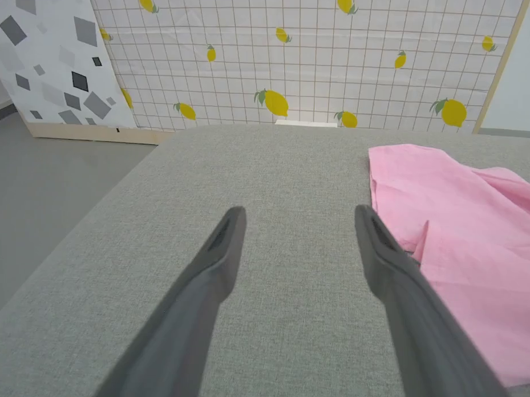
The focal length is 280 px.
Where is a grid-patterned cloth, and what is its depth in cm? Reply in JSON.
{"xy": [334, 75], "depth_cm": 87.6}
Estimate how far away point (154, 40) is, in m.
0.882
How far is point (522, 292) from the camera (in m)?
0.195
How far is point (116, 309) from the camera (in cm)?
22.5
